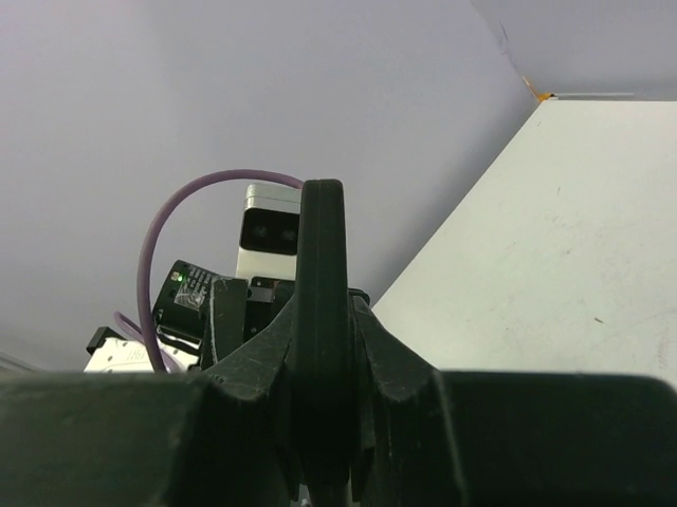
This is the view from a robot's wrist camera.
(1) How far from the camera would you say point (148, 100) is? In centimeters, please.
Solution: Approximately 66.1 centimeters
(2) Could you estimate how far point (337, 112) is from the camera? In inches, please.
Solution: Approximately 30.4 inches
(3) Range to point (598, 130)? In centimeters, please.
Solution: Approximately 69.8 centimeters
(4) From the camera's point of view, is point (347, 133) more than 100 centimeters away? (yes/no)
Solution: No
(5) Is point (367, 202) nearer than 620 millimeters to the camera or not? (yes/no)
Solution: No
